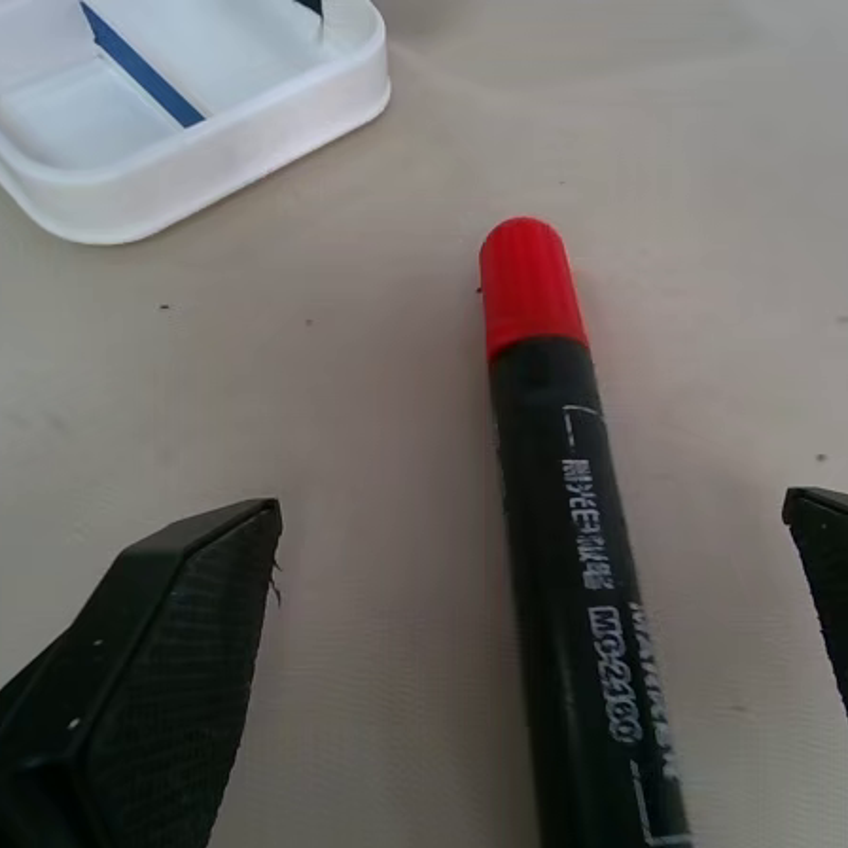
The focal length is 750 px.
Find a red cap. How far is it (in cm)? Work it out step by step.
Position in the image: (530, 301)
Endpoints: (484, 290), (572, 279)
Apparent size = sqrt((572 - 484)^2 + (290 - 279)^2) = 89 px
Physical size ≈ 1.6 cm
Distance from the camera = focal length * physical size / apparent size = 750 * 1.6 / 89 = 13.5 cm
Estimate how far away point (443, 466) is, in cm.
13.0
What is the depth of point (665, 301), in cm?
15.0
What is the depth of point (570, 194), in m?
0.16
